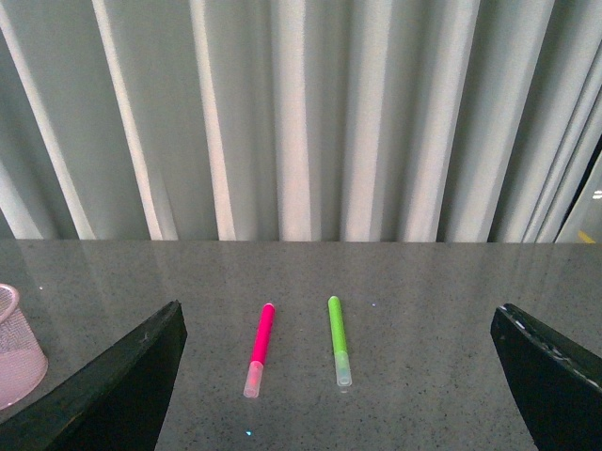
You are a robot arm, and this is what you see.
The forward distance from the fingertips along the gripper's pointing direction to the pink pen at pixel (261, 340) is 9.5 inches.
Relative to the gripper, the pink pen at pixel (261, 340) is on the left.
